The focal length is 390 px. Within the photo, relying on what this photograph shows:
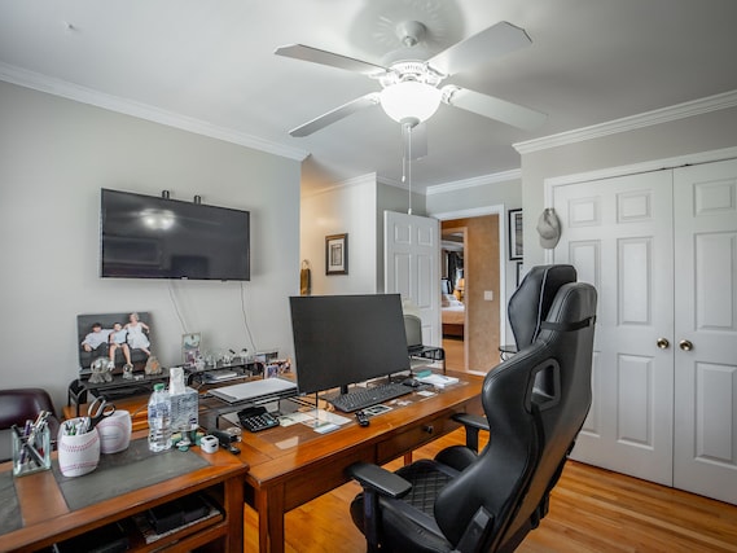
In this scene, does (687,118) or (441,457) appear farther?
(687,118)

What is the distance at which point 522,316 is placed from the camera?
112 cm

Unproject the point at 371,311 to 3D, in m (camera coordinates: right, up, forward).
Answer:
(0.02, -0.16, 1.82)

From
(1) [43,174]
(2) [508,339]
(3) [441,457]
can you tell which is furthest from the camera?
(2) [508,339]

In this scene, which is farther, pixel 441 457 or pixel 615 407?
pixel 615 407

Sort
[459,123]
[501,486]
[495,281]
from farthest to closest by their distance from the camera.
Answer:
[495,281] → [459,123] → [501,486]

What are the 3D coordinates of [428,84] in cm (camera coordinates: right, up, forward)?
(26, 83, 169)

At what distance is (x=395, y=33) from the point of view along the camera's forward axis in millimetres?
1764

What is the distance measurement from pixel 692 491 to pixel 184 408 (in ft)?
9.90

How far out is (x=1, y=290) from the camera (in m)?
2.18

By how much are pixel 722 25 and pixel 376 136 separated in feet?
6.71

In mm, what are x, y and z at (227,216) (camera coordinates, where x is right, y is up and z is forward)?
(-1033, 441, 2940)

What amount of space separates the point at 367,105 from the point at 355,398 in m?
1.34

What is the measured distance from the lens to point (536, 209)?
3.09 meters

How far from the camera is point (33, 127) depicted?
2.29 metres

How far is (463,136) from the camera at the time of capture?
302cm

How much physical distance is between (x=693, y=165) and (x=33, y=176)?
3952 mm

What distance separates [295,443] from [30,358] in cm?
188

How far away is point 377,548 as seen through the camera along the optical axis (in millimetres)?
1223

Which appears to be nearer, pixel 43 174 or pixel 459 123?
pixel 43 174

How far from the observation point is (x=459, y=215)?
4.42m

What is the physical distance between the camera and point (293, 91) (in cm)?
235

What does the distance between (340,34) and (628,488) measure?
317cm
